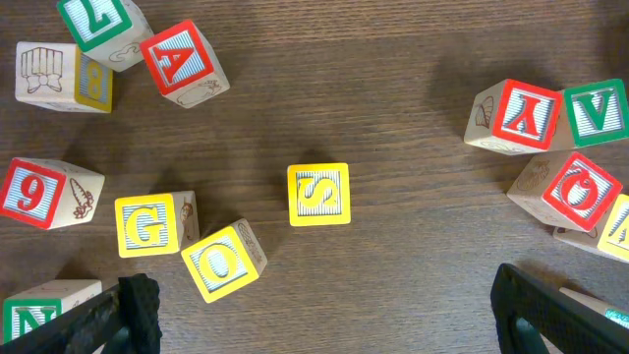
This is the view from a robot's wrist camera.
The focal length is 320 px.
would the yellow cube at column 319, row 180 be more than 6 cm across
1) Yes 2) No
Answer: 2
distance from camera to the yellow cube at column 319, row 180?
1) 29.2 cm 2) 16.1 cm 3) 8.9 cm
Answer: 2
